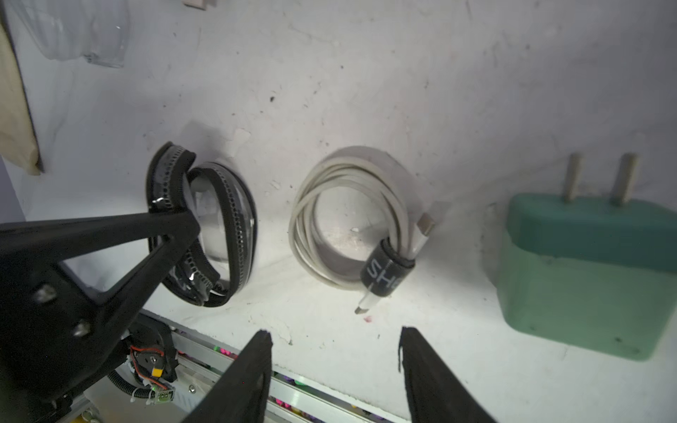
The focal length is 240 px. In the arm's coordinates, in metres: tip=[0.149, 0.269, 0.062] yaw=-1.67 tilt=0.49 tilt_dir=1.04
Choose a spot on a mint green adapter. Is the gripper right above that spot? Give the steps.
Mint green adapter: at (585, 275)
Where the gripper would land: (365, 292)
Error right in the image ≈ 0.076 m
Error up in the image ≈ 0.035 m
Image right, in the arm's axes = (cos(yaw), sin(yaw)) = (cos(-1.67), sin(-1.67)) = (-0.099, -0.995)
Image up, in the arm's axes = (-sin(yaw), cos(yaw)) = (0.995, -0.099)
Move = error right × image right + error up × image up = 0.076 × (-0.099, -0.995) + 0.035 × (0.995, -0.099) = (0.027, -0.079) m
Target = tip + move = (0.149, 0.269) + (0.027, -0.079) = (0.176, 0.190) m
Length of the move = √(0.027² + (-0.079)²) = 0.083 m
Lined up (within 0.02 m)? 0.083 ≥ 0.02, so no
